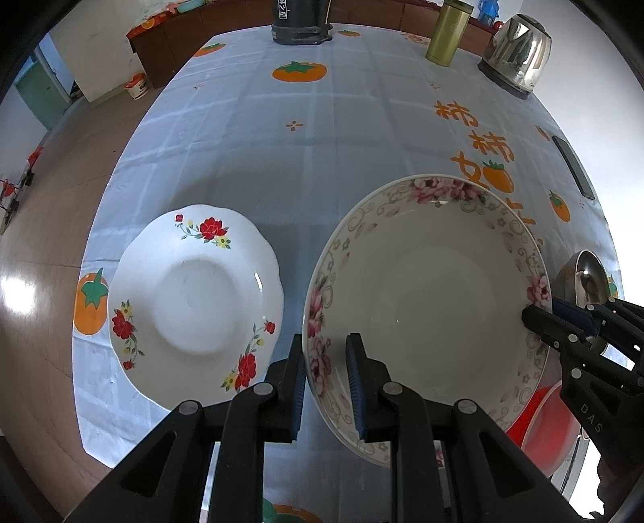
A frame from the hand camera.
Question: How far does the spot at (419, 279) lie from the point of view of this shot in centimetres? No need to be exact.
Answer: 14

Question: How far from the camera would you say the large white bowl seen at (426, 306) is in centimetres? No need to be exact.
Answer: 14

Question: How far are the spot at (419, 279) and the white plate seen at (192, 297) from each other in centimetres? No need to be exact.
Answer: 19

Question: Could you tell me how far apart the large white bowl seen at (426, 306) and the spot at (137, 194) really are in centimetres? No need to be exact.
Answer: 33

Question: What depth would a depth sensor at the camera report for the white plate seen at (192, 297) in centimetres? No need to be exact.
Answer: 20

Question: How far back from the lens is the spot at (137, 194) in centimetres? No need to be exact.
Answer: 23

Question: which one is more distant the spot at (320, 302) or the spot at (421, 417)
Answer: spot at (320, 302)

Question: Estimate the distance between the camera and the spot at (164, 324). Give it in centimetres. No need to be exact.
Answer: 19

